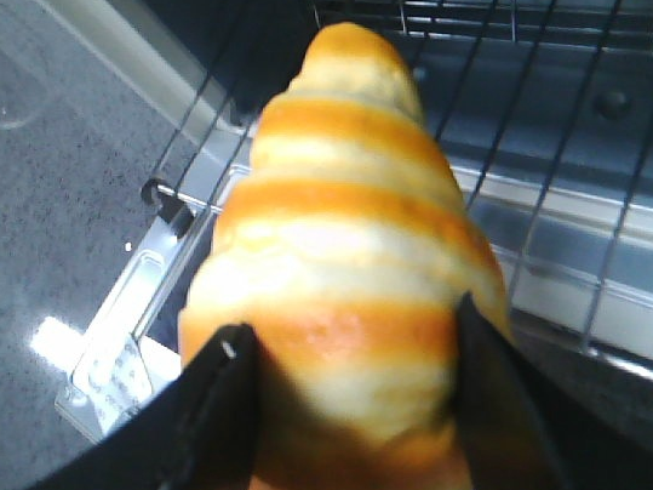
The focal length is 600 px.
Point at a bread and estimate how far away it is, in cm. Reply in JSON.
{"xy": [349, 252], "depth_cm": 10.0}
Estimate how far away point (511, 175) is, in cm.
24.8
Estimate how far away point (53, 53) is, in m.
0.544
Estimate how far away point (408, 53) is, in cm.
31.2
